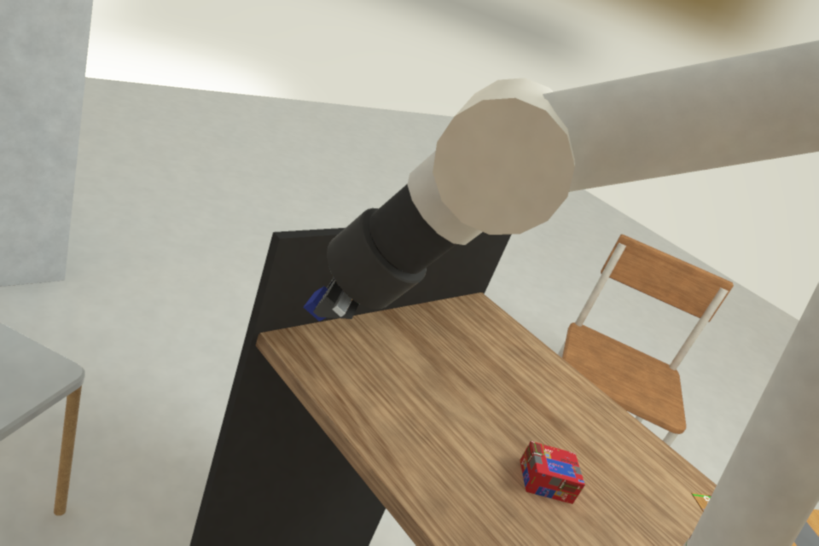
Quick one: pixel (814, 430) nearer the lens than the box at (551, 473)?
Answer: yes
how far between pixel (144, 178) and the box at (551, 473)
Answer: 297 cm
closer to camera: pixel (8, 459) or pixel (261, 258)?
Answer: pixel (8, 459)
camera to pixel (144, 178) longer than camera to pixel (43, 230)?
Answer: yes
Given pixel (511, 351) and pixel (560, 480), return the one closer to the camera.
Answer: pixel (560, 480)
